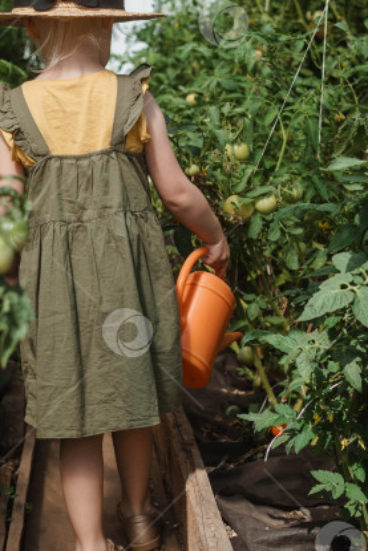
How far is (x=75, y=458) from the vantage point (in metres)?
1.95

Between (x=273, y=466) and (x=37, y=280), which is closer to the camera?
(x=37, y=280)

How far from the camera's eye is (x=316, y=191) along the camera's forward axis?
6.61 ft

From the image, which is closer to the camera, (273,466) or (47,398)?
(47,398)

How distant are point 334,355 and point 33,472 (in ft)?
4.09

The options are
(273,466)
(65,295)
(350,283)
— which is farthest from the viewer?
(273,466)

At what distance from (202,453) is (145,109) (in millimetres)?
1064

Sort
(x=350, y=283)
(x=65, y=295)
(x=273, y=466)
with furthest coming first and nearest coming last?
1. (x=273, y=466)
2. (x=65, y=295)
3. (x=350, y=283)

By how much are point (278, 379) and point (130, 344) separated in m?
1.09

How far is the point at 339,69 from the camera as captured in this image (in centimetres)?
262

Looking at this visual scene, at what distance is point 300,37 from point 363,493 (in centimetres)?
130

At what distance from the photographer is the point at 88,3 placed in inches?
71.8

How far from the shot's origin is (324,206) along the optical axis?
1.75 meters

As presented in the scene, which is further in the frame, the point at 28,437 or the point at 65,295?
the point at 28,437

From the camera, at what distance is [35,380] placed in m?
1.91

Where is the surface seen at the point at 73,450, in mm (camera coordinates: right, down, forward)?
(-244, 389, 1948)

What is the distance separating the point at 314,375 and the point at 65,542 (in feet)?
2.95

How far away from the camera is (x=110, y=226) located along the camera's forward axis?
184cm

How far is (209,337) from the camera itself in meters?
2.08

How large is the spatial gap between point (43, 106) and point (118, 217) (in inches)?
11.0

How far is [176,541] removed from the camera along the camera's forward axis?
88.1 inches

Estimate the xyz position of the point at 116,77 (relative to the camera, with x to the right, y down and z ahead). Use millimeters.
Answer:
(-145, -423, 1851)

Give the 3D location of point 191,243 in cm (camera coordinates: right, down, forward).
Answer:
(2, -9, 240)
